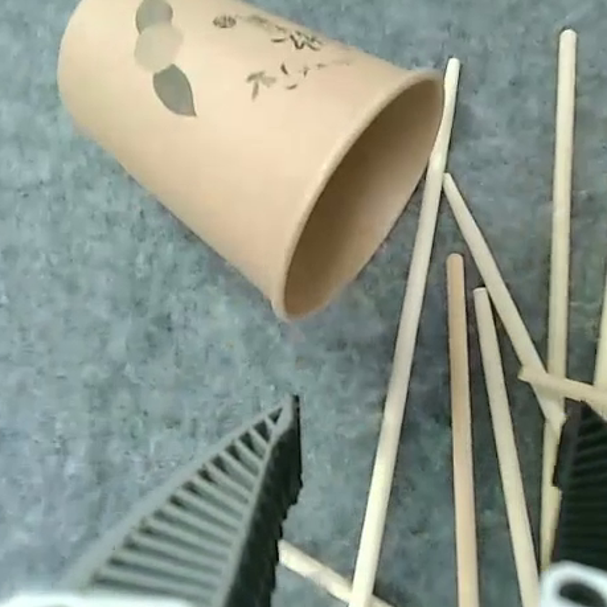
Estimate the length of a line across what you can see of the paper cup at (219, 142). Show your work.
True size: about 9.7 cm
Edges: (58, 83), (402, 210)
Size in pixels = sqrt((402 - 58)^2 + (210 - 83)^2) = 367 px
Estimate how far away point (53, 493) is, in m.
0.18
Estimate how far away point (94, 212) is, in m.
0.18
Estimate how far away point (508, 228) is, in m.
0.19
